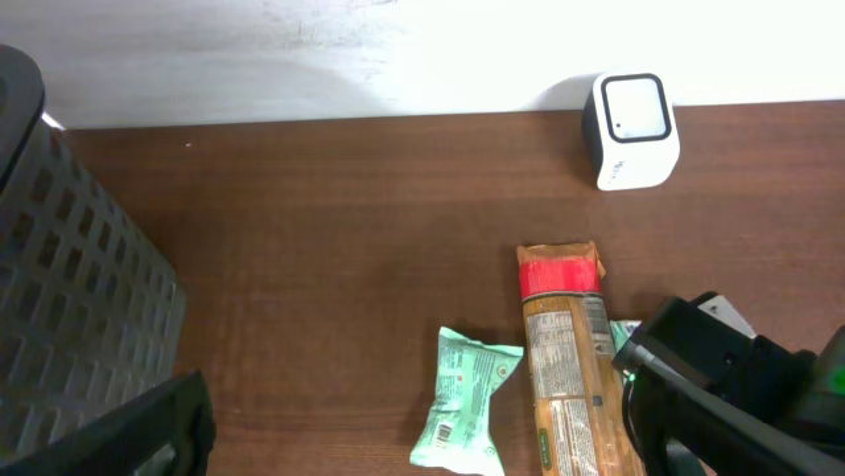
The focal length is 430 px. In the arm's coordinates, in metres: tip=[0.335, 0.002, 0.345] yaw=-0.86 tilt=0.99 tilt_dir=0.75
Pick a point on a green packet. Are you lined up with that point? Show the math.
Green packet: at (477, 365)
Going straight down, the gripper lands at: (442, 466)
Error right in the image ≈ 0.033 m
Error up in the image ≈ 0.085 m
Image right, in the arm's axes = (cos(yaw), sin(yaw)) = (cos(-0.86), sin(-0.86)) = (0.652, -0.758)
Image up, in the arm's axes = (-sin(yaw), cos(yaw)) = (0.758, 0.652)
Move = error right × image right + error up × image up = 0.033 × (0.652, -0.758) + 0.085 × (0.758, 0.652) = (0.086, 0.030) m
Goal = tip + move = (0.335, 0.002) + (0.086, 0.030) = (0.421, 0.032) m
Distance to move = √(0.086² + 0.030²) = 0.091 m
Lined up (within 0.02 m)? 0.091 ≥ 0.02, so no
